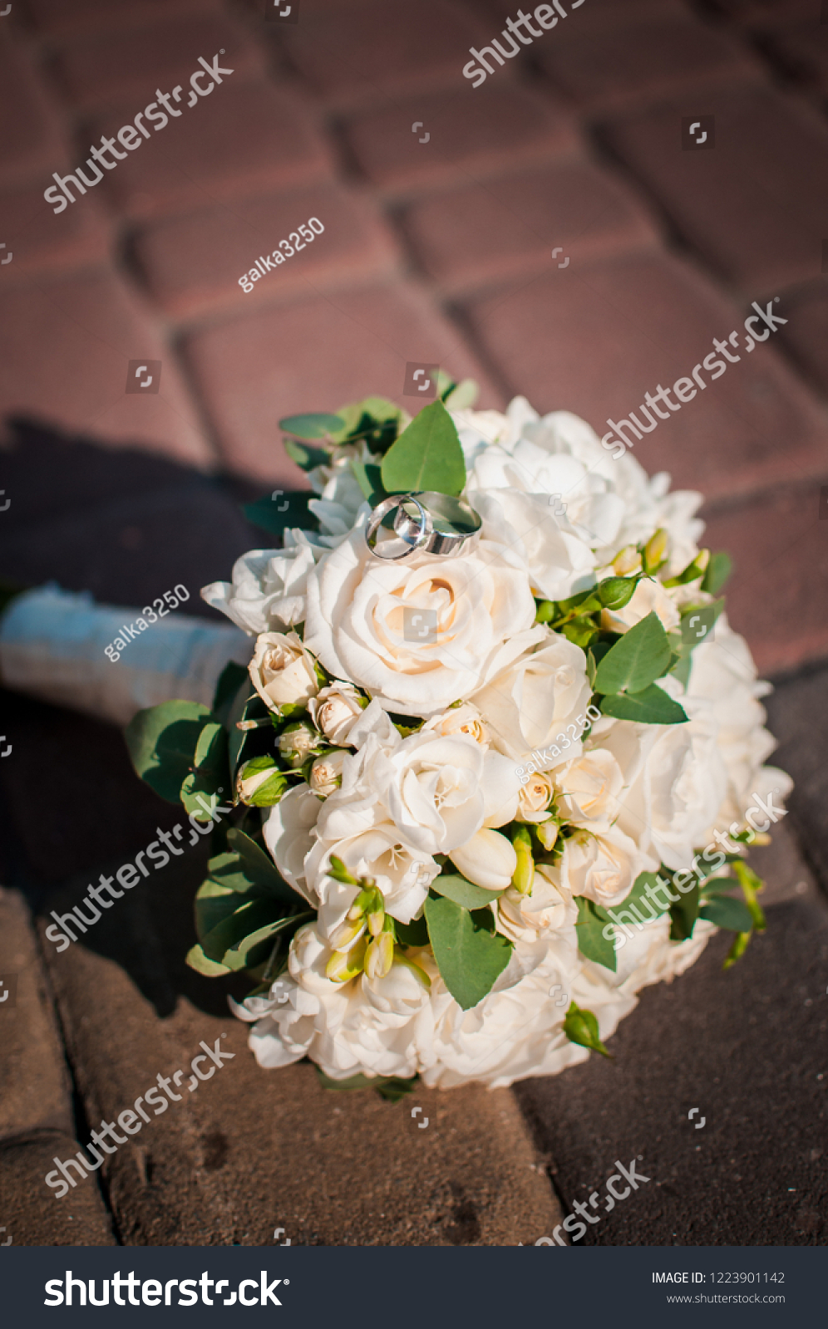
Query: I need to know if the bridal bouquet at [469, 750] is closer than 67 cm to the camera.
Result: Yes.
Query: Are the camera and the white rose at [380, 622] separated by more than 20 cm?
Result: Yes.
Query: Estimate how far from the lens the green leaf at [465, 949] is. Answer in centimetres. Just the number.
Result: 40.2
